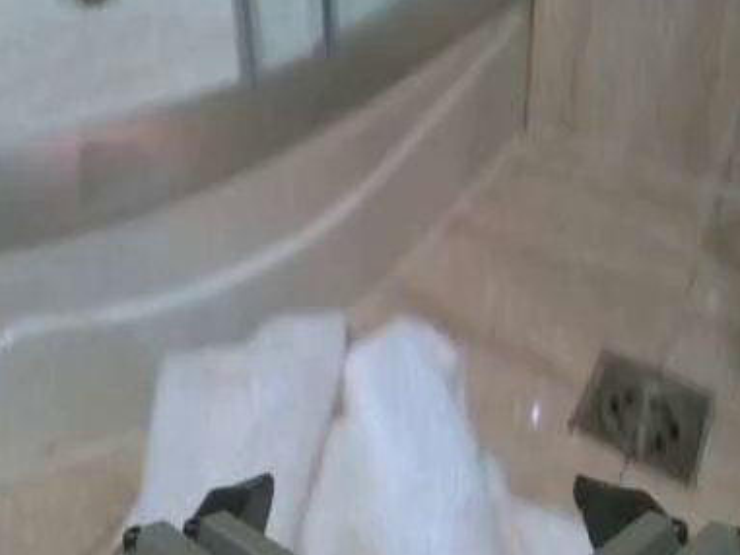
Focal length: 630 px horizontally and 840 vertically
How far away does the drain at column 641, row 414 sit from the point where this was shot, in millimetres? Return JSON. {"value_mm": 581}
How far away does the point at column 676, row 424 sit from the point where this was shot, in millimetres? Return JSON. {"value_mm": 573}
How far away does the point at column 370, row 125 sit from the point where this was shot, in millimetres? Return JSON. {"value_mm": 645}
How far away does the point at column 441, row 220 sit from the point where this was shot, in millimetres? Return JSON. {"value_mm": 794}
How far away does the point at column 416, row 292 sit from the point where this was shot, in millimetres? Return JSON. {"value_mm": 704}
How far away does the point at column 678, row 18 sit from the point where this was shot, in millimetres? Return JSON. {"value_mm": 794}
